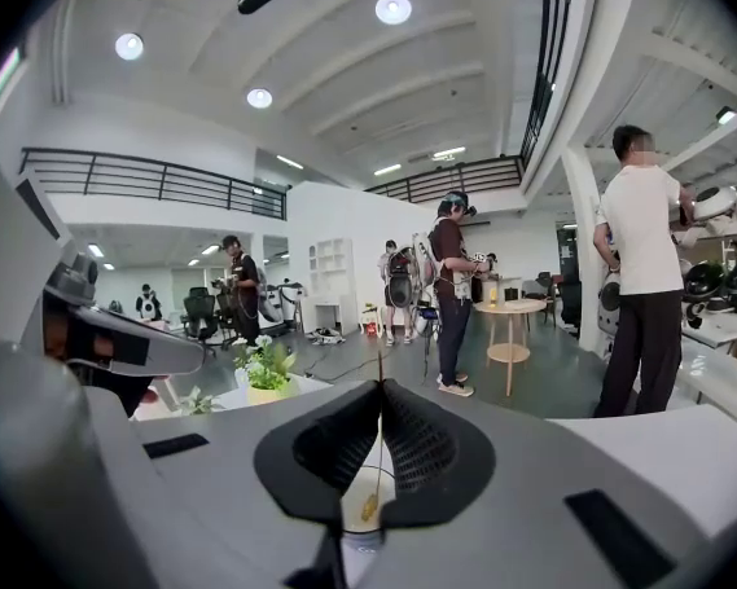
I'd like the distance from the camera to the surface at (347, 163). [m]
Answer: It's roughly 7.958 m from the lens.
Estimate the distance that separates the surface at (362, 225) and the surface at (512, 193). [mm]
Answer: 4071 mm
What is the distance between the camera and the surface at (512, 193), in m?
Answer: Approximately 4.023 m.
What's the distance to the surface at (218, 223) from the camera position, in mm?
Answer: It's 3890 mm away.
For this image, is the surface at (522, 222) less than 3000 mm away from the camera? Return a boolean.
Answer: false
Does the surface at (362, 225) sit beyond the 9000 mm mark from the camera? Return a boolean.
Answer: false
